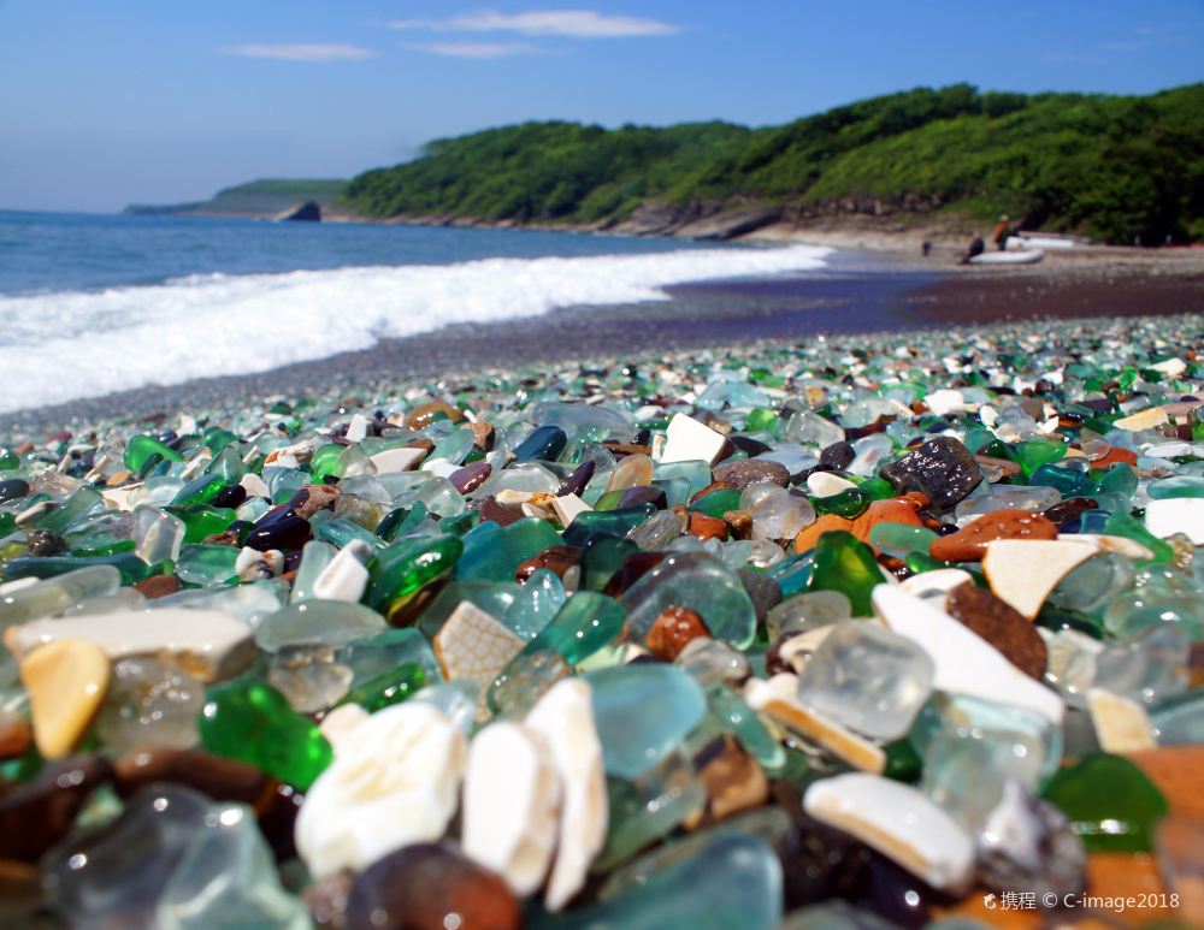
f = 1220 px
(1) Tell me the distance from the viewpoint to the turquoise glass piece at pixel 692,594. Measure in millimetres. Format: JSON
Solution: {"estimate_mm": 287}
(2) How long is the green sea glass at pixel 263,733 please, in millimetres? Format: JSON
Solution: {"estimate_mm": 26}
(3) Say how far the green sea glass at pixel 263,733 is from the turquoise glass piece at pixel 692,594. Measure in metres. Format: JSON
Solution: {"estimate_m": 0.103}
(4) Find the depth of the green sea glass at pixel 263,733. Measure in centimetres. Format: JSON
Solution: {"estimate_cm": 23.6}
